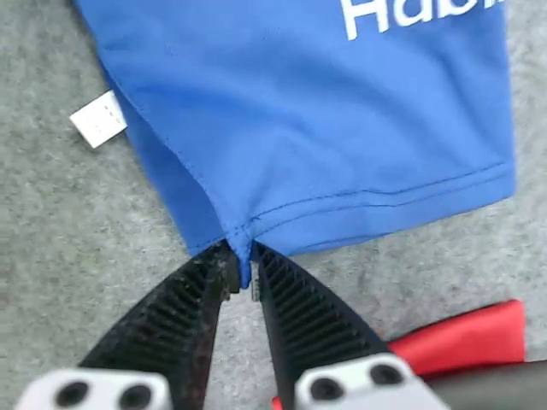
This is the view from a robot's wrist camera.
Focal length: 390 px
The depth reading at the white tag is 14 cm.
